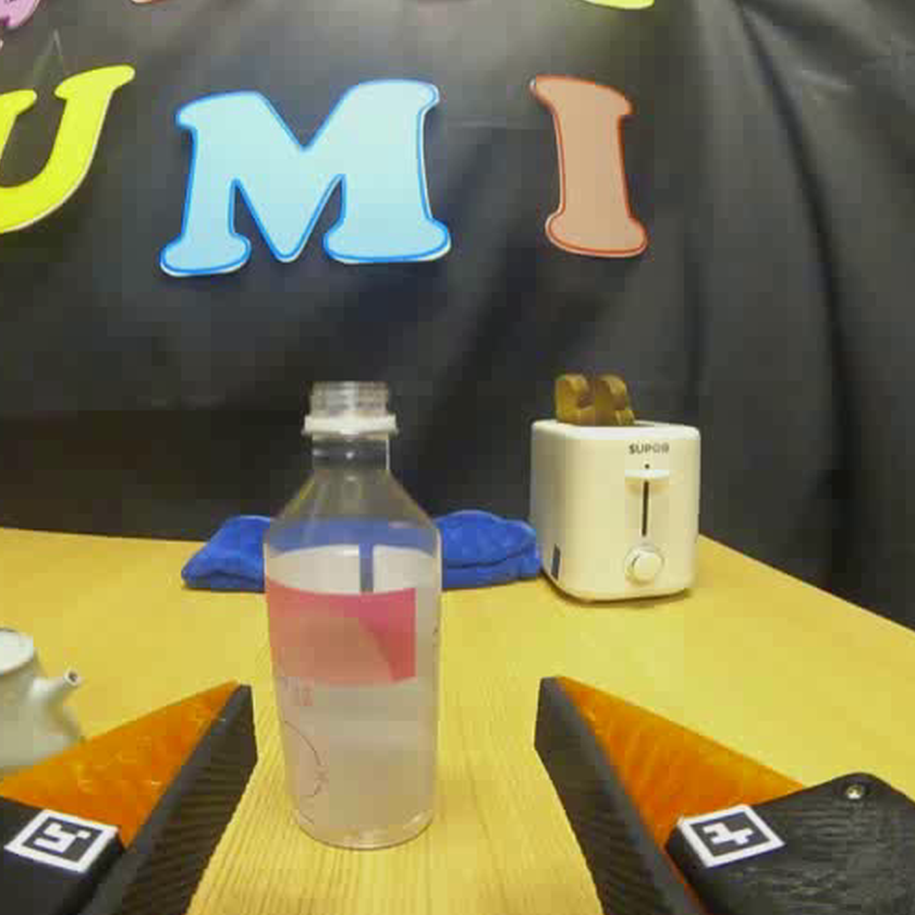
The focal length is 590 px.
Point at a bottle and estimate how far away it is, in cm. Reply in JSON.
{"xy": [352, 538], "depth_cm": 16.9}
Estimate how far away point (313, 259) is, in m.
0.675
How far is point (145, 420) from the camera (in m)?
0.701
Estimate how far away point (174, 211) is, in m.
0.674
